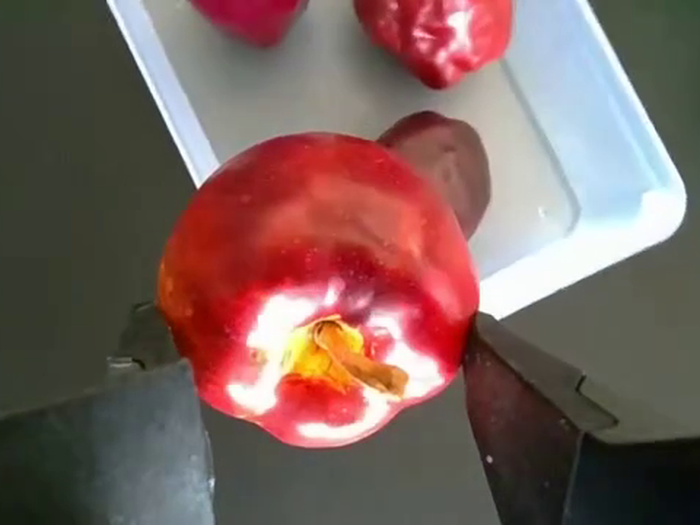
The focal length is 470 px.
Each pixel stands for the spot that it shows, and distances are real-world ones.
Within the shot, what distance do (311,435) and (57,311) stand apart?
234mm

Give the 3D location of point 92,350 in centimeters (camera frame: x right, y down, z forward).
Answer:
(-15.1, 5.2, 27.0)

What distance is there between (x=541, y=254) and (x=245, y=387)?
0.749 feet

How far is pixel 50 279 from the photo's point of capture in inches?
10.66

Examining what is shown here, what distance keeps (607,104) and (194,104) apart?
0.714 ft

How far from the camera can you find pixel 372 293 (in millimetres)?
89

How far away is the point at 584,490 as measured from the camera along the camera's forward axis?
6.4 centimetres

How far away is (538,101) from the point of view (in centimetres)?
26.8

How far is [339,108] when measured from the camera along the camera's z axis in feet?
0.91

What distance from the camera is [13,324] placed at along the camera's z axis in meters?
0.27

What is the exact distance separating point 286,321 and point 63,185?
0.822ft

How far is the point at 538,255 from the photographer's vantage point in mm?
277

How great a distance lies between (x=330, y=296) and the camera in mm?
87

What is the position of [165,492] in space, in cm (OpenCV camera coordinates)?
(-2.7, 3.4, 6.9)

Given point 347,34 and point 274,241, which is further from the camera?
point 347,34

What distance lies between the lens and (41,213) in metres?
0.27

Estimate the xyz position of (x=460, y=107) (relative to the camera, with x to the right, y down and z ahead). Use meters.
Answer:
(0.064, -0.091, 0.281)

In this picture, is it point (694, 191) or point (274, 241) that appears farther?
point (694, 191)

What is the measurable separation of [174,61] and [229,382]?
248mm

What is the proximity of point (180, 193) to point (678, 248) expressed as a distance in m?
0.29

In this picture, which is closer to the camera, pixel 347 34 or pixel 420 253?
pixel 420 253
